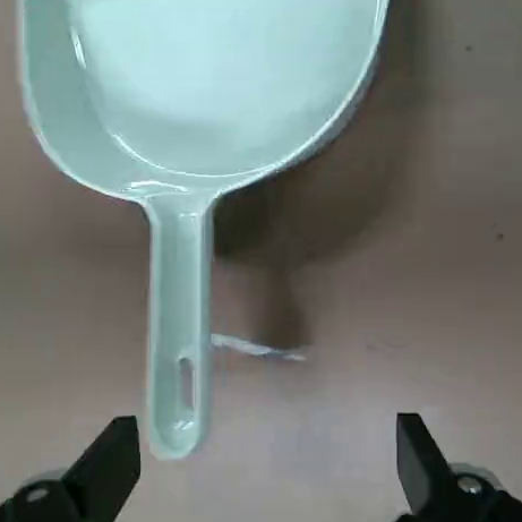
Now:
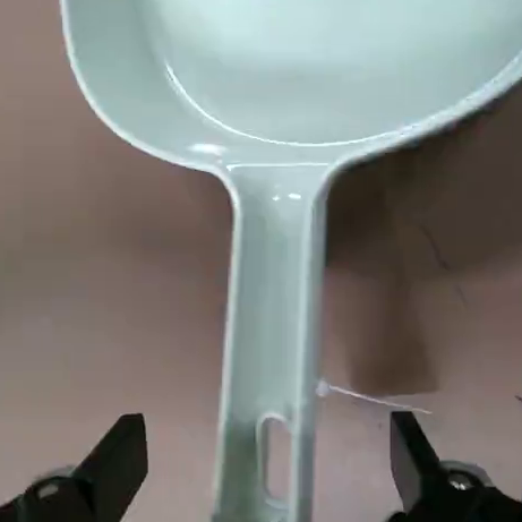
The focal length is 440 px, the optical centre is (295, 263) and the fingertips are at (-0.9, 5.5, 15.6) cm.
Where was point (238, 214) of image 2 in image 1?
[158, 226]
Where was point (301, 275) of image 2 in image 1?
[197, 268]
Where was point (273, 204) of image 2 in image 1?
[179, 220]
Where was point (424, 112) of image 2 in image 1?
[276, 155]
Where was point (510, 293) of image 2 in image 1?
[354, 271]
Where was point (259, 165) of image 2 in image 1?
[170, 194]
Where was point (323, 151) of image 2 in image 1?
[218, 180]
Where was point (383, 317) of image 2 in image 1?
[271, 294]
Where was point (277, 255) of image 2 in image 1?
[182, 255]
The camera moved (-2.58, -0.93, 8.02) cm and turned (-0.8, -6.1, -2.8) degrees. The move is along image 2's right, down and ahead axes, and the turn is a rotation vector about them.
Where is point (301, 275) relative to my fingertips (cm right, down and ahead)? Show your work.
Same point in image 1: (197, 268)
Lens distortion: small
Corrected for the turn = (197, 268) rotated by (0.8, 6.1, 2.8) degrees = (245, 258)
Shift in x = 245 − 301 = -56 px
Pixels from centre = 245 − 295 = -50 px
Depth = (focal length × move right − pixels from centre × move ahead) / shift = (440 × (-2.58) − (-50) × 8.02) / (-56) = (-1135.2 − (-401)) / (-56) = -734.2 / (-56) = 13.1 cm
Right of the camera = (x − centre x) × depth / focal length = (301 − 295) × 13.1 / 440 = 0.2 cm
Down from the camera = (y − centre y) × depth / focal length = (275 − 263) × 13.1 / 440 = 0.4 cm
From the fingertips = (right, down, depth) − fingertips = (0.2, 0.4, 13.1) − (-0.9, 5.5, 15.6) = (1.1, -5.1, -2.5) cm
Would the fingertips close on that exact spot? no
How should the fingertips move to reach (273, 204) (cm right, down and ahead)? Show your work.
Same point in image 1: (179, 220)
Lens distortion: small
Corrected for the turn = (179, 220) rotated by (0.8, 6.1, 2.8) degrees = (230, 210)
Shift in x = 230 − 273 = -43 px
Pixels from centre = 230 − 295 = -65 px
Depth = (focal length × move right − pixels from centre × move ahead) / shift = (440 × (-2.58) − (-65) × 8.02) / (-43) = (-1135.2 − (-521.3)) / (-43) = -613.9 / (-43) = 14.3 cm
Right of the camera = (x − centre x) × depth / focal length = (273 − 295) × 14.3 / 440 = -0.7 cm
Down from the camera = (y − centre y) × depth / focal length = (204 − 263) × 14.3 / 440 = -1.9 cm
From the fingertips = (right, down, depth) − fingertips = (-0.7, -1.9, 14.3) − (-0.9, 5.5, 15.6) = (0.2, -7.4, -1.3) cm
Would the fingertips close on that exact spot? no
